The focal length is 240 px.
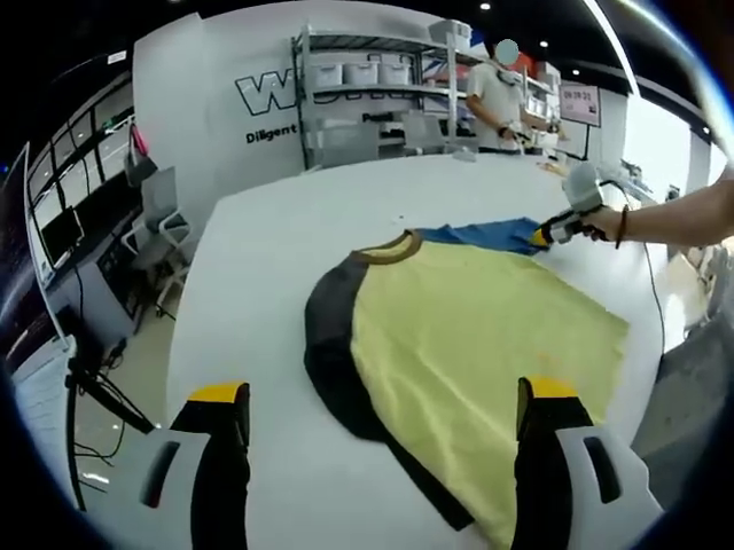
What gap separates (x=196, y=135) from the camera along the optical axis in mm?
1577

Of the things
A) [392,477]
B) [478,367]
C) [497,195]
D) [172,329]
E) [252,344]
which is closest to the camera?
[392,477]

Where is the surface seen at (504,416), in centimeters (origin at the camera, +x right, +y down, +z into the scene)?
(12.5, 13.5, 17.8)

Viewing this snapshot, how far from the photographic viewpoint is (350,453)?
0.171 metres

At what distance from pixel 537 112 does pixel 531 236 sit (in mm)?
4116

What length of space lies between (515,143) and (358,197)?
4.502ft

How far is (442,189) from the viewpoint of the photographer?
0.663 meters

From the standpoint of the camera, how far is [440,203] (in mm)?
579

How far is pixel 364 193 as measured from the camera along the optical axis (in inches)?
26.08

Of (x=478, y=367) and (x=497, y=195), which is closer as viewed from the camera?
(x=478, y=367)

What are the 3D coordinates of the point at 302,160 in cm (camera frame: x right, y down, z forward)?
(-74.1, -120.8, 230.0)

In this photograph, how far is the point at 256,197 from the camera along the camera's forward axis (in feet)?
2.424

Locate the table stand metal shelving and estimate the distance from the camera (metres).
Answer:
[367,86], 1.633 metres

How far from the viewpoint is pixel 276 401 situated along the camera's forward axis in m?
0.211

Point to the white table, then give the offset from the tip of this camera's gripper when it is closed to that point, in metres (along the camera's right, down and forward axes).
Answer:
(264, 264), offset (-0.192, -0.070, 0.285)

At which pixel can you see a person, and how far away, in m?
(499, 97), 1.108 m

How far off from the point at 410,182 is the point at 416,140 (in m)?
1.684

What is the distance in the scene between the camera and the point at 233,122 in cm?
174.1

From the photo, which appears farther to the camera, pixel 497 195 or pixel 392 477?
pixel 497 195

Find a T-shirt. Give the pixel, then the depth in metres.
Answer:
[482,344], 0.250 metres

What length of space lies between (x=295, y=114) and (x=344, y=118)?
1.807 ft
